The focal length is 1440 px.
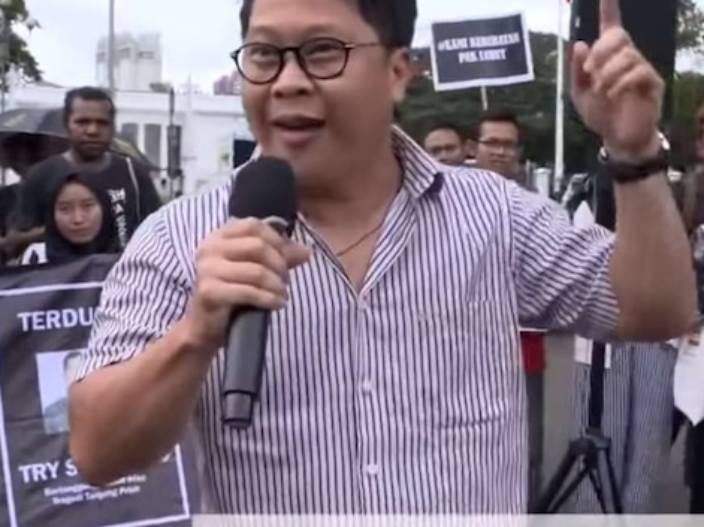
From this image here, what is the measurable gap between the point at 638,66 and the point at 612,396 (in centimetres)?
396

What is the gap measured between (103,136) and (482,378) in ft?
15.4

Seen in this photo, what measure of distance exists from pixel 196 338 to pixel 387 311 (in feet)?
1.33

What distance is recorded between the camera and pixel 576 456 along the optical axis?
4.80 m

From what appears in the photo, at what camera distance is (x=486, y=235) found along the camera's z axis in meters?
2.01

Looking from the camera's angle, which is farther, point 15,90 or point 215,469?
point 15,90

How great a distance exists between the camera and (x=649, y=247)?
1.88 meters

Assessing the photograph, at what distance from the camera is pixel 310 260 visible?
6.14ft

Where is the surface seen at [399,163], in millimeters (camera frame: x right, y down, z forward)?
(68, -142, 2046)

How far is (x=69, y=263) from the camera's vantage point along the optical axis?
16.0 ft

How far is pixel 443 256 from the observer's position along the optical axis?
77.2 inches

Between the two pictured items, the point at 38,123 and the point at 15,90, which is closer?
the point at 38,123

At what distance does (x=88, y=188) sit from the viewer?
5741 millimetres

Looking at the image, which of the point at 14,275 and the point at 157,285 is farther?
the point at 14,275

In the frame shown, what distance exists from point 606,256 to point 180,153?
3044 cm

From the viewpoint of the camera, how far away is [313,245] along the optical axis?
191 centimetres

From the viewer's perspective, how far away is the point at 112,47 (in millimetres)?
37784

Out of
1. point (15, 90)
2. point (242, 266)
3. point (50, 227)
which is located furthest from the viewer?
point (15, 90)

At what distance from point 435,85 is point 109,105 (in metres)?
3.91

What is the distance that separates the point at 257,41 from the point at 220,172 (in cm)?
3307

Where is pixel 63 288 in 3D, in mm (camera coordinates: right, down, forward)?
(-957, 84, 4837)

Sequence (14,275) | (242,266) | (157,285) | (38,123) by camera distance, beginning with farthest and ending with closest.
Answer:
(38,123)
(14,275)
(157,285)
(242,266)

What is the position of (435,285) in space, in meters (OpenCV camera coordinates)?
(0.11, 0.03, 1.94)
